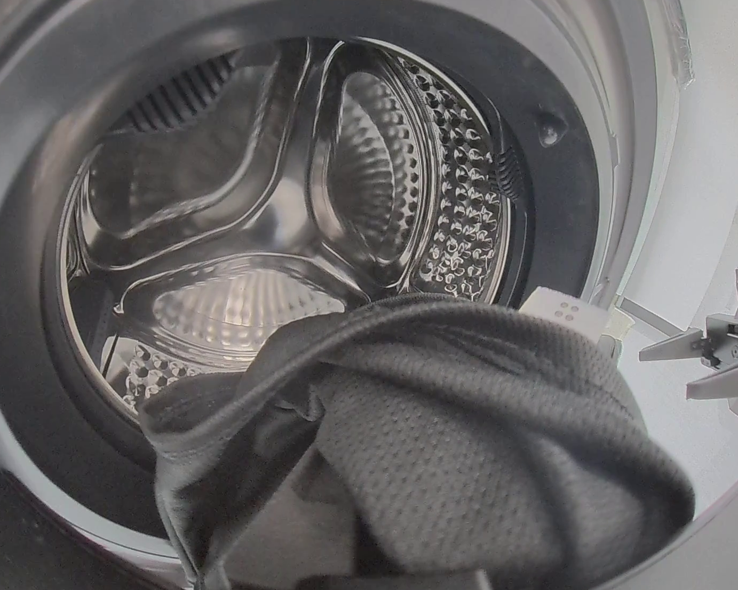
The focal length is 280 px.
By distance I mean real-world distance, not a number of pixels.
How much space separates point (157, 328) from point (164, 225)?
5.65 inches

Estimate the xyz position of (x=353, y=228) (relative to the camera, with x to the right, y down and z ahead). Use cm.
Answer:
(-2.3, -9.5, 39.1)

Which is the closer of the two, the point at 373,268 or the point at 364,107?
the point at 364,107

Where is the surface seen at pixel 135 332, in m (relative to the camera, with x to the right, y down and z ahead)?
(-0.299, 0.058, 0.295)

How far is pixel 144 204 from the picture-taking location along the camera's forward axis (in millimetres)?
244

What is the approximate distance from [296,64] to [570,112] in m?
0.30

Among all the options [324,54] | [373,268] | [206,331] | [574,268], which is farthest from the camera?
[373,268]

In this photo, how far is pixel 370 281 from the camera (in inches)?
17.84

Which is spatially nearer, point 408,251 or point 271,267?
point 271,267

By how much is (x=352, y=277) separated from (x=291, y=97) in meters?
0.27

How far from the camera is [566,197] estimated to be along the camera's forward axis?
125 mm

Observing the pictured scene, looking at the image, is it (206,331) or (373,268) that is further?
(373,268)

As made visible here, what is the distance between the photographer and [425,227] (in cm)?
43.5

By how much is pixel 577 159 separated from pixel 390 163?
0.32m

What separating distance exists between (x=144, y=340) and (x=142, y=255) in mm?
114

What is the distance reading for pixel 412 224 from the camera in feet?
1.48

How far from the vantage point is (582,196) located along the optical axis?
0.378 ft

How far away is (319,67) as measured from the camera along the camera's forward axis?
253mm

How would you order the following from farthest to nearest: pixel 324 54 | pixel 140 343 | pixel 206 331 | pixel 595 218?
pixel 206 331 > pixel 140 343 > pixel 324 54 > pixel 595 218

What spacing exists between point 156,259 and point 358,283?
0.29 m

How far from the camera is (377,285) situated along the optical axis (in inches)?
18.32

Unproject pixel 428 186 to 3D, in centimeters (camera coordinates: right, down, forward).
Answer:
(9.1, -16.4, 39.5)

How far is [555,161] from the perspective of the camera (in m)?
0.11
